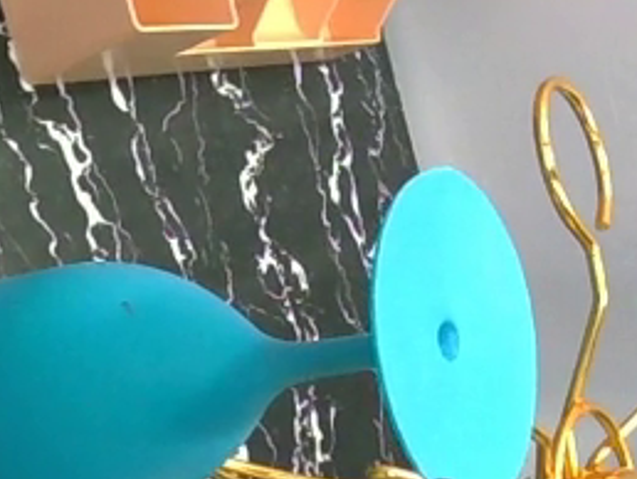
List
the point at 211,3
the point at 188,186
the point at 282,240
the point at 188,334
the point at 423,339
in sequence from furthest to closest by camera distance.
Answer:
the point at 282,240 > the point at 188,186 > the point at 211,3 > the point at 188,334 > the point at 423,339

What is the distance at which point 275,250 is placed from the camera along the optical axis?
68.2 cm

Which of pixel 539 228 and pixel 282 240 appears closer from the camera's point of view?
pixel 282 240

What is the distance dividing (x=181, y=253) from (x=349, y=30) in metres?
0.255

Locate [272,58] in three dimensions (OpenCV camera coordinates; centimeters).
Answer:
(-3.3, -12.3, 69.0)

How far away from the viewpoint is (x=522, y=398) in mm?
234

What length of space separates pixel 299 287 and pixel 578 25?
31.9 centimetres

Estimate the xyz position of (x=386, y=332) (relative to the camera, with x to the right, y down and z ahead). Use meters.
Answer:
(0.013, 0.018, 0.189)

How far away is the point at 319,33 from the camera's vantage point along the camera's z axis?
703 mm

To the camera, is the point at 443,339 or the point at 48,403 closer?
the point at 443,339

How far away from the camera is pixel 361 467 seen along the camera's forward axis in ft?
2.355

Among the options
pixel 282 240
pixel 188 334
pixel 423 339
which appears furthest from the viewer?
pixel 282 240

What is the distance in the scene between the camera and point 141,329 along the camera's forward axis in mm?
246

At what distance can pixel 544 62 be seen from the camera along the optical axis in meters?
0.843

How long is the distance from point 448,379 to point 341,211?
1.807 ft

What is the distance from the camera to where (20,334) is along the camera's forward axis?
0.832 ft

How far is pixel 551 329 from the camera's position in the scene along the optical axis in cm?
87.7

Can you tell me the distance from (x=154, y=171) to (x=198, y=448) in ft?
1.207

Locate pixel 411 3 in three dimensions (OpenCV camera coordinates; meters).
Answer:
(0.077, -0.201, 0.891)

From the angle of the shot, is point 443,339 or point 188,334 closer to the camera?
point 443,339

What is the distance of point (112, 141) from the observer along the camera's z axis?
1.871 feet

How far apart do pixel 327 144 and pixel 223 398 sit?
0.532 meters

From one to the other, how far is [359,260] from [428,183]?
56.0 cm
